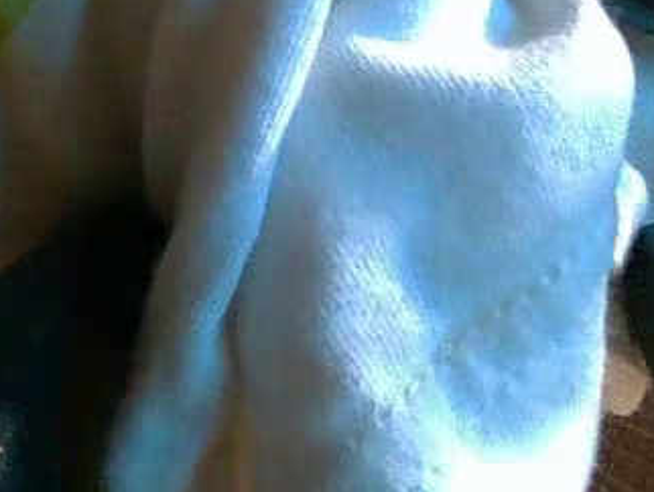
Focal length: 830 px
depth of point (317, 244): 3 in
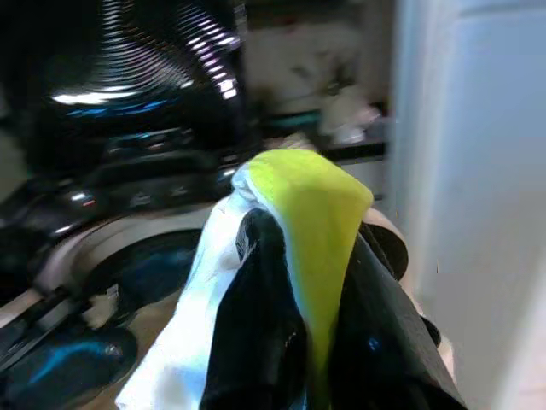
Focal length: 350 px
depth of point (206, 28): 26 in
